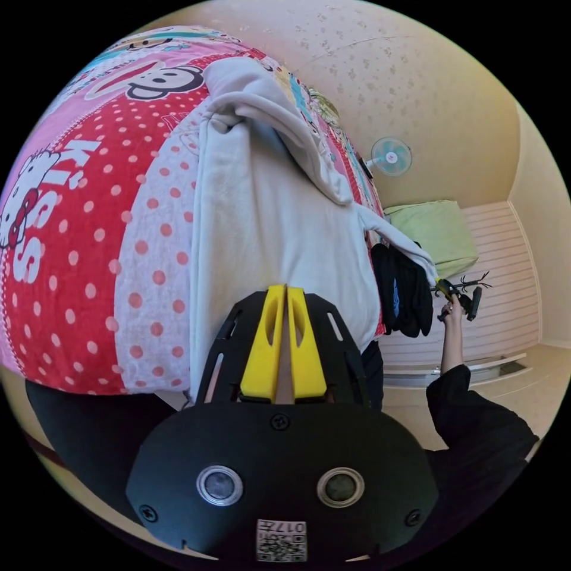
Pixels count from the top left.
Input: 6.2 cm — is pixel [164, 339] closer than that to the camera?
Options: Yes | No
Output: No
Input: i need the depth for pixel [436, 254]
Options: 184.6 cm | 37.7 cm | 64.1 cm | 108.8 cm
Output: 184.6 cm
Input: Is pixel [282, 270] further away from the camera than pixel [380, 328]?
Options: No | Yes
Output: No
